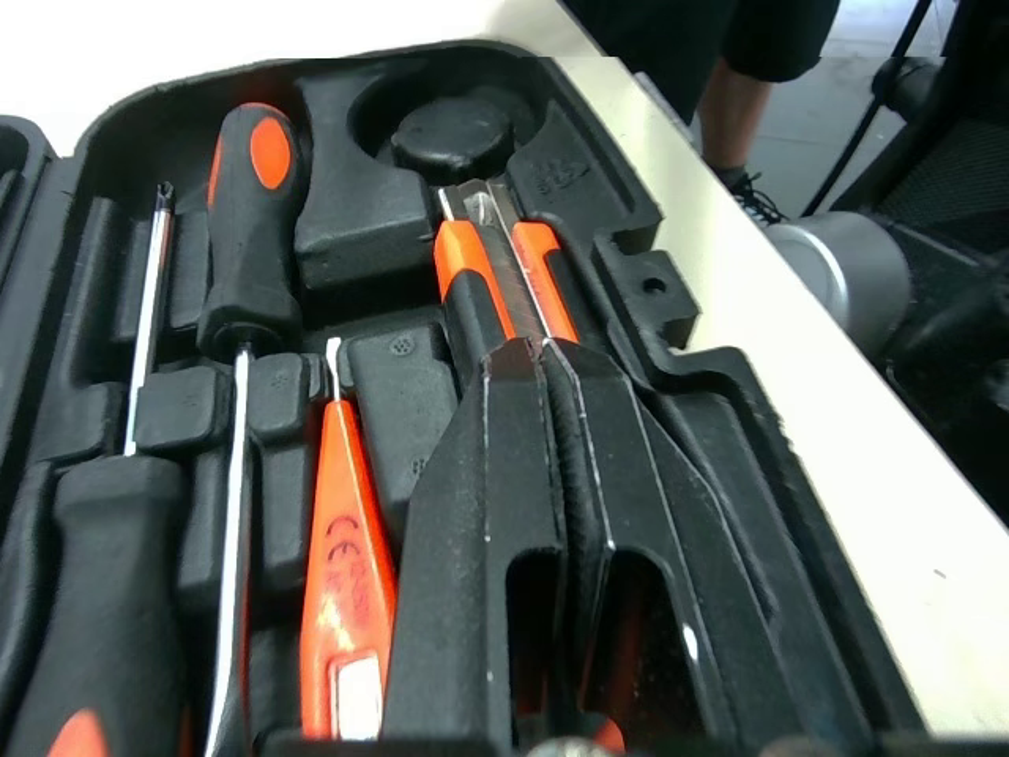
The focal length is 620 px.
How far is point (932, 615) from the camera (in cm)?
12.8
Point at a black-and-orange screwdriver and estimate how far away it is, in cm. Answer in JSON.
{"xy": [349, 615], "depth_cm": 10.1}
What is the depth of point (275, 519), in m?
0.12
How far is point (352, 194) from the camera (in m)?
0.16
